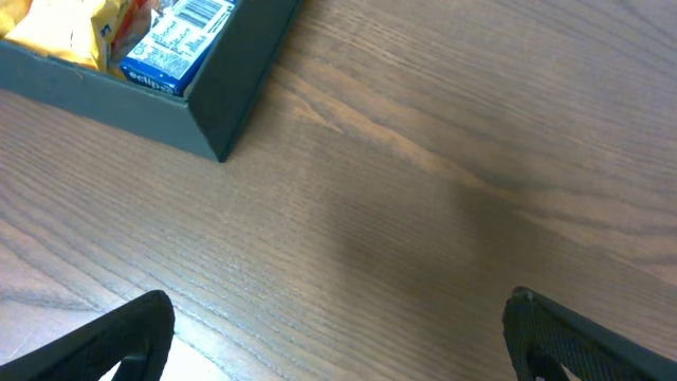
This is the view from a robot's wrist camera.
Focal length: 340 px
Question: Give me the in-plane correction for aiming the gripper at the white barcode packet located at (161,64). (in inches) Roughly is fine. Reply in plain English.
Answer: Shift it 4 in left and 2 in up.

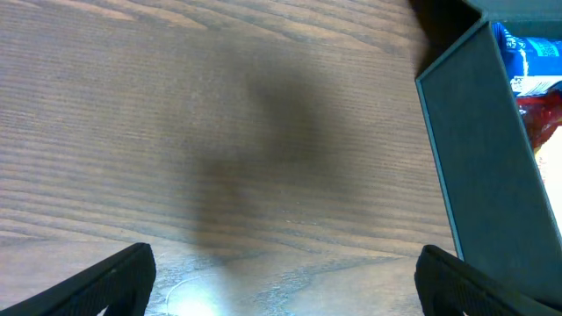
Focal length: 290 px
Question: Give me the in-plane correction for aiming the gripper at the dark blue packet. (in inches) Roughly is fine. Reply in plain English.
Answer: Shift it 7 in right and 2 in up.

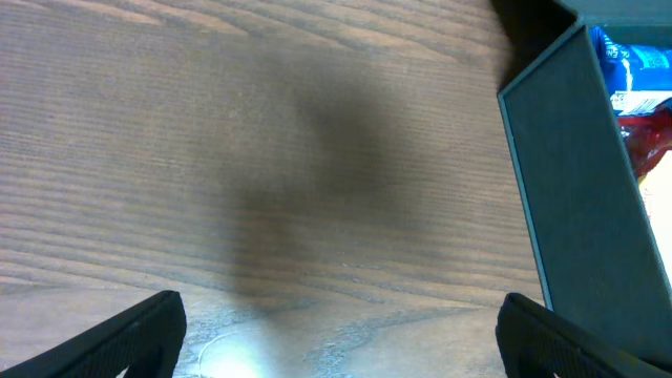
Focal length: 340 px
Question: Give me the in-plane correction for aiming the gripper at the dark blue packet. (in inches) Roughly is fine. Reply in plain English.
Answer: Shift it 7 in right and 2 in up.

